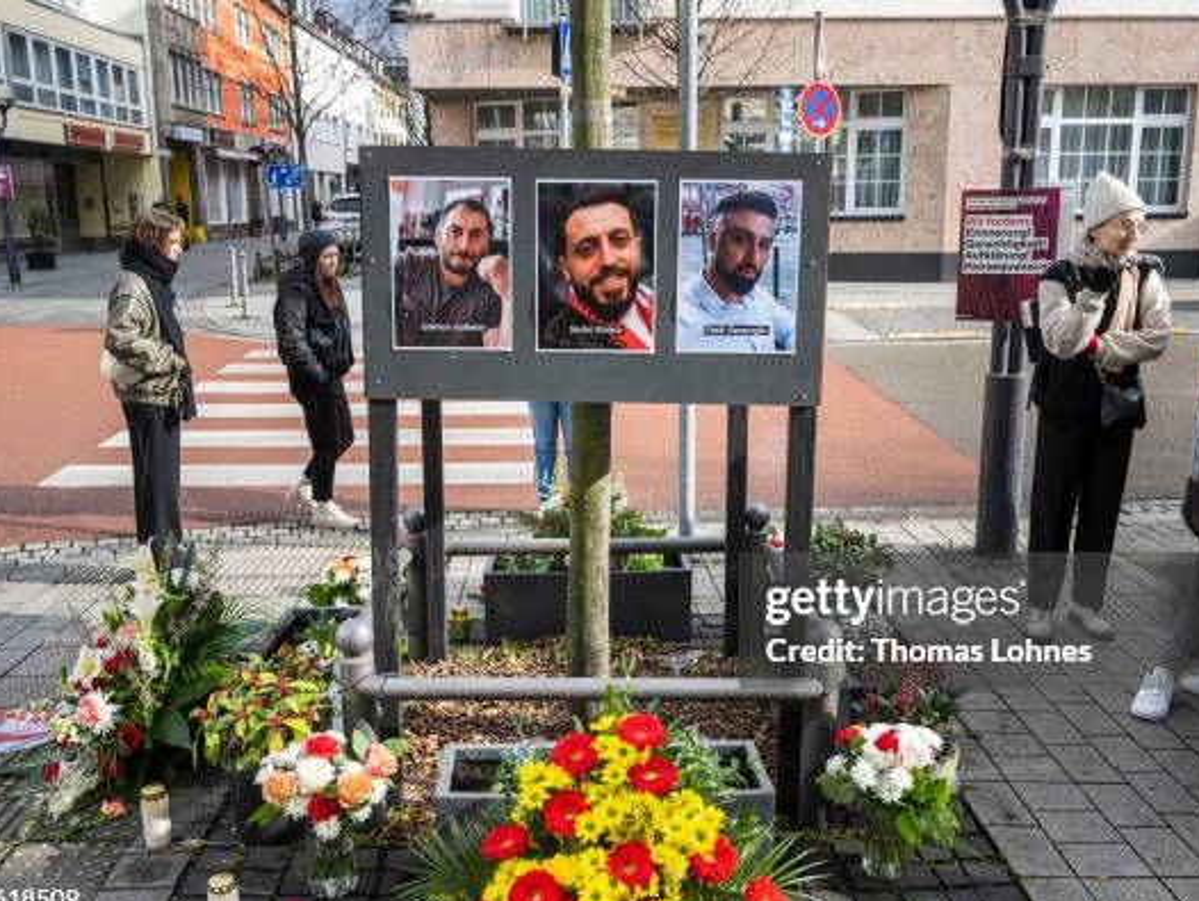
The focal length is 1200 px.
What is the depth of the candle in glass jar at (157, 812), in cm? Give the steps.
Endpoints: (152, 783), (158, 849)
Actual span: about 20.1 cm
Span in the image = sqrt((158 - 152)^2 + (849 - 783)^2) = 66 px
Distance from the camera = focal length * actual span / span in the image = 1200 * 20.1 / 66 = 365.5 cm
